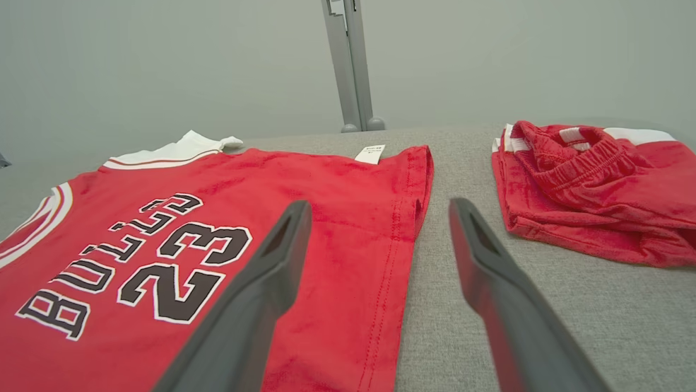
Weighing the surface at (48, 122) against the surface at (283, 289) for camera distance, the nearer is the surface at (283, 289).
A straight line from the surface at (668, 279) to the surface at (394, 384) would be one hundred eighty-eight millimetres long.
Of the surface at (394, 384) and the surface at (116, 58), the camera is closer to the surface at (394, 384).
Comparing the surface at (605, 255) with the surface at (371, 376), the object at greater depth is the surface at (605, 255).
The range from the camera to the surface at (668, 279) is two hundred nine millimetres.
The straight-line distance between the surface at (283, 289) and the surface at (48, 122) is one thousand seventy-four millimetres.
